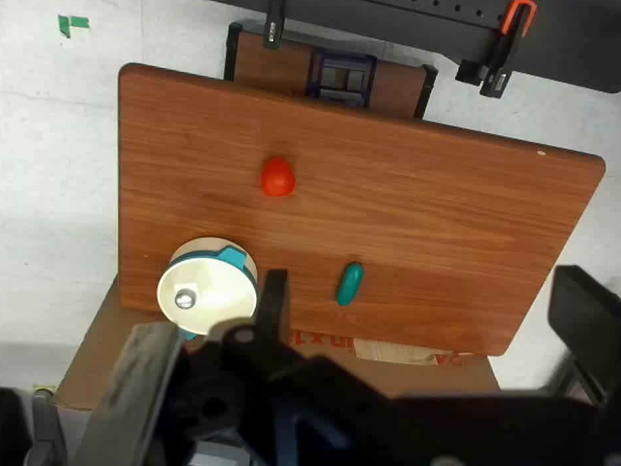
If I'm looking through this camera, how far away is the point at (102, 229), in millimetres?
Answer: 1487
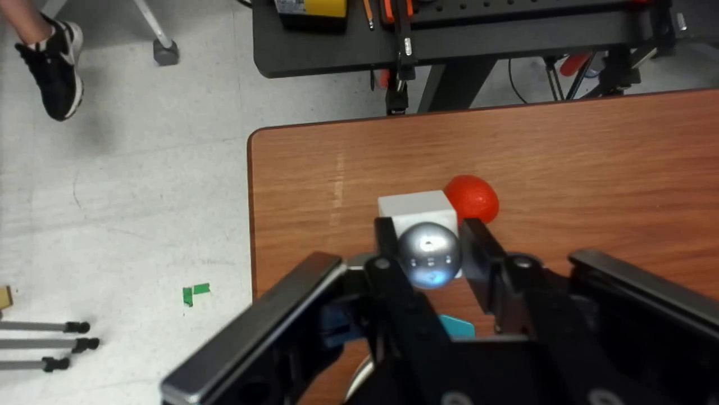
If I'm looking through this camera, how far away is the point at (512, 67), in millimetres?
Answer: 1148
